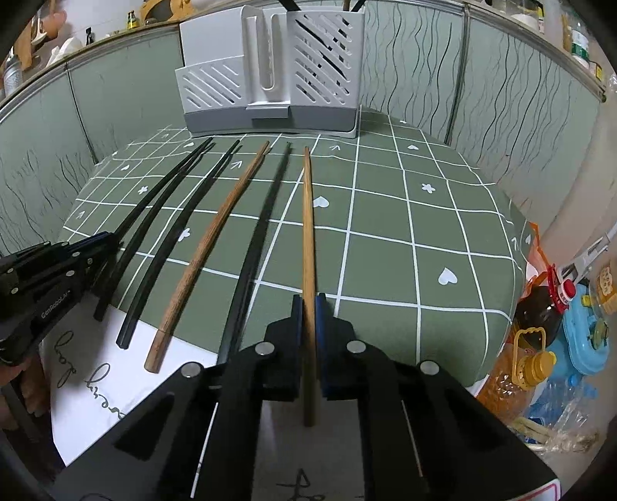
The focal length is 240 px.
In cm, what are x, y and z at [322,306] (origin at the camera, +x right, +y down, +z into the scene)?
(0.8, 2.9, 11.0)

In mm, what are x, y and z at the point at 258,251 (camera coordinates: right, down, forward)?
(-31, 3, 152)

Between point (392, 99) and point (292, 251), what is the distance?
1.769 ft

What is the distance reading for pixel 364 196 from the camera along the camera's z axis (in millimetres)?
188

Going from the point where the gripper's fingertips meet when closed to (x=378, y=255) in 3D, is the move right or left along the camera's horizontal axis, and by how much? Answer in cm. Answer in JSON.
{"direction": "right", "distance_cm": 4.6}

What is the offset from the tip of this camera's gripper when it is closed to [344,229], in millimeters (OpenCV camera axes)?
(26, -48, 35)

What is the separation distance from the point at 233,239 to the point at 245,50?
0.748 ft

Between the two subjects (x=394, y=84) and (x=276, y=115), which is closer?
(x=276, y=115)

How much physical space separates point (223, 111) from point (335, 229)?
8.97 inches

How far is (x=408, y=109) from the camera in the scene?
47.8 cm

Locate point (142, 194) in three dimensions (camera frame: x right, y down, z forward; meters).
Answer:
(-0.174, -0.055, 0.204)

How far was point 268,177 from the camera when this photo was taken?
0.208m

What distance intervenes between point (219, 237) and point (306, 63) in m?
0.210

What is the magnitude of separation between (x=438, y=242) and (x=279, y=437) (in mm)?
160

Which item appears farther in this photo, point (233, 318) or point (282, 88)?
point (282, 88)

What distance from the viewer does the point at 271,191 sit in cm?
19.3

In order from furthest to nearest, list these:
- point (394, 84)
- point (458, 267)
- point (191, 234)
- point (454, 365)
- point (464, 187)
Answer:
point (394, 84) > point (464, 187) > point (191, 234) > point (458, 267) > point (454, 365)

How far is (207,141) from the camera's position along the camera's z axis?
0.269 meters

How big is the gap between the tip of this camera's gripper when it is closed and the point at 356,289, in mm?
31

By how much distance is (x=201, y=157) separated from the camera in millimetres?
244

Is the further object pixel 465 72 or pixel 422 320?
pixel 465 72

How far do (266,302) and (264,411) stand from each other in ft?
0.200

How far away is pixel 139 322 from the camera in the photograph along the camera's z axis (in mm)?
117

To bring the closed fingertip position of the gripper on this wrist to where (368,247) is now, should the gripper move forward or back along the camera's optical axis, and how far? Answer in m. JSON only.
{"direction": "forward", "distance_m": 0.025}

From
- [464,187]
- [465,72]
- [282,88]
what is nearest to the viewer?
[464,187]

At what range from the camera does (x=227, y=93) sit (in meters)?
0.241

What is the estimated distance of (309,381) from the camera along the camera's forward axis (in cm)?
9.8
